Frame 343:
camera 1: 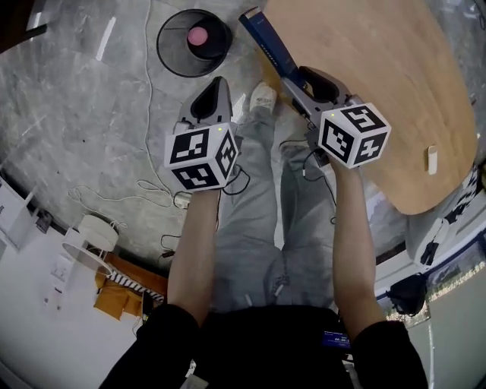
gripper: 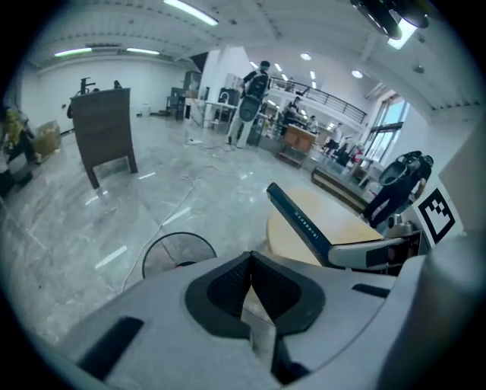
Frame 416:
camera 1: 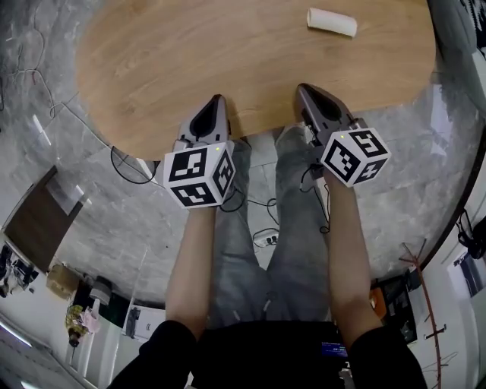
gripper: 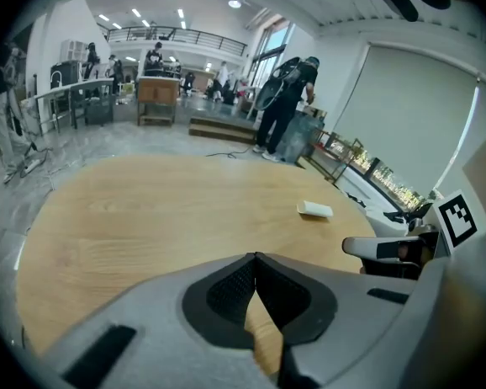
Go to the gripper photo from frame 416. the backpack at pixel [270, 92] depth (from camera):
1.25 m
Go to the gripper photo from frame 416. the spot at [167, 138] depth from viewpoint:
1.46 m
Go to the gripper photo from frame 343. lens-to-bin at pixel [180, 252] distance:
0.41 m
